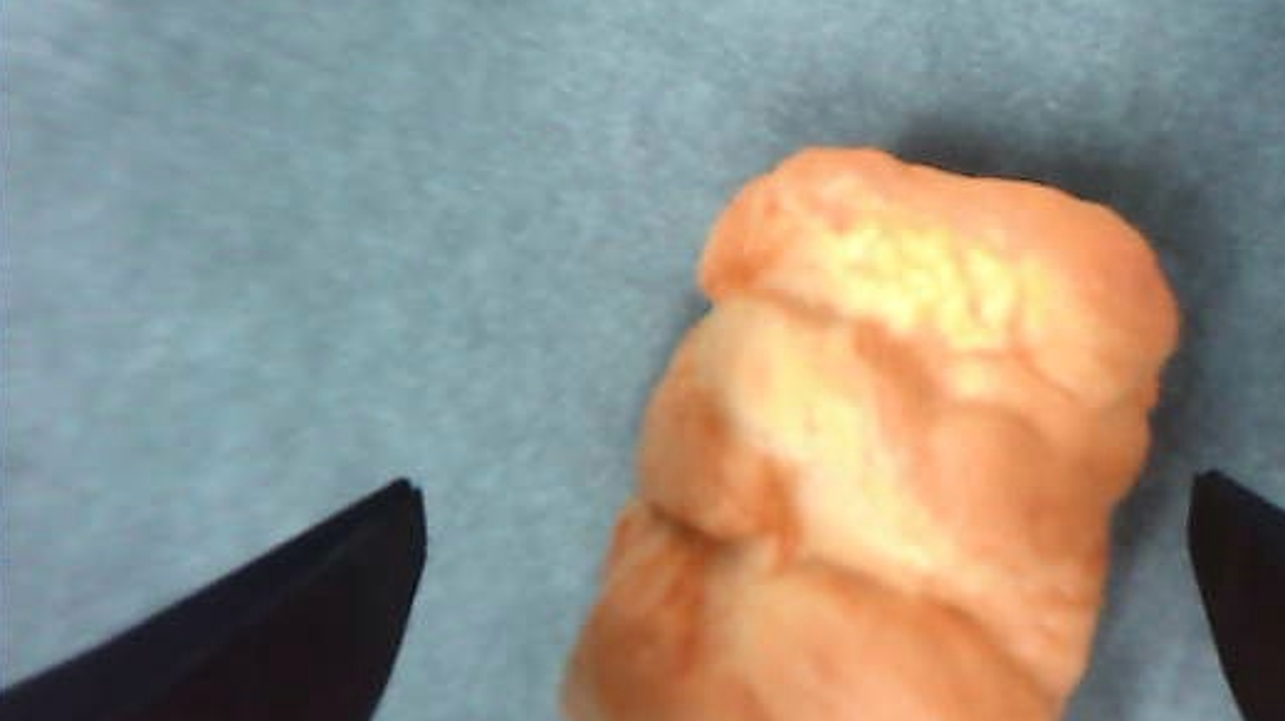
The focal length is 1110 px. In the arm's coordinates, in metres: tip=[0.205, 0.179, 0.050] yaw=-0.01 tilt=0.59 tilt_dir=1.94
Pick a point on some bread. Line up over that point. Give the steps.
Bread: pixel (836, 645)
Where the gripper would land: (811, 513)
Offset right in the image ≈ 0.005 m
Offset up in the image ≈ -0.013 m
Image right, in the arm's axes = (cos(yaw), sin(yaw)) = (cos(-0.01), sin(-0.01)) = (1.000, -0.010)
Image up, in the arm's axes = (-sin(yaw), cos(yaw)) = (0.010, 1.000)
Move = offset right × image right + offset up × image up = 0.005 × (1.000, -0.010) + (-0.013) × (0.010, 1.000) = (0.005, -0.013) m
New position = tip + move = (0.205, 0.179) + (0.005, -0.013) = (0.210, 0.166) m
Length of the move = √(0.005² + (-0.013)²) = 0.014 m
Lined up already (within 0.02 m)? 0.014 < 0.02, so yes
